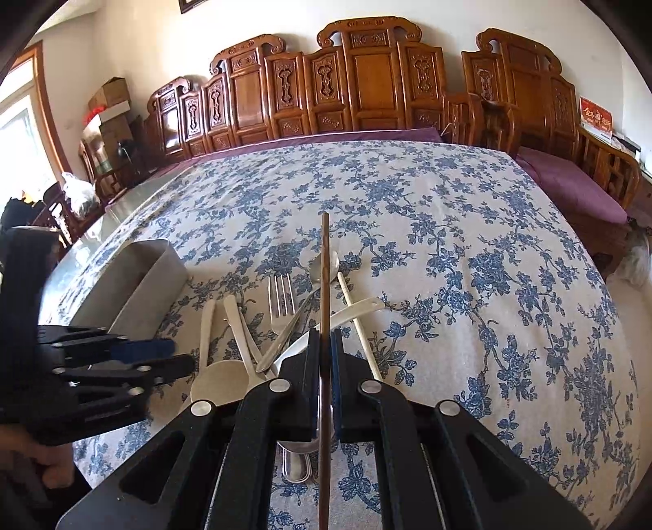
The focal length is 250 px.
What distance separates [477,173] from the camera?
15.06 inches

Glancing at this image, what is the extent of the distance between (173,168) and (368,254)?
166.6cm

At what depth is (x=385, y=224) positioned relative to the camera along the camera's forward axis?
30.2 centimetres

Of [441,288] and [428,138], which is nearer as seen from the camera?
[441,288]

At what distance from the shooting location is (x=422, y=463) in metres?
0.045

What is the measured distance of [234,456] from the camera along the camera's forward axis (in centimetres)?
4.7

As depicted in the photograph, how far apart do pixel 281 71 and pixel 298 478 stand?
1.527m

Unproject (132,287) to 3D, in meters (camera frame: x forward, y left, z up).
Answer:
(0.296, 0.289, -0.019)

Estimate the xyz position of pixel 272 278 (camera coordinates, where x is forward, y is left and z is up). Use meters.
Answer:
(0.263, 0.055, -0.004)

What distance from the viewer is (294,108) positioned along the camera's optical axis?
1.111 metres

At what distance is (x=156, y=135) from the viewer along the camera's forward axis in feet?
4.588

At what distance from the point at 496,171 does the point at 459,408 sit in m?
0.513

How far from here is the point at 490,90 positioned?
2.482 ft

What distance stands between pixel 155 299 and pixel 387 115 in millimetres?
1220

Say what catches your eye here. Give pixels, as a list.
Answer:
- dark brown chopstick [325, 261]
- purple bench cushion [570, 187]

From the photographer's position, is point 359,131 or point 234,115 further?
point 234,115

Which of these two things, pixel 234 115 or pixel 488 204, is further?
pixel 234 115

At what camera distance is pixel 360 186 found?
38.6 centimetres
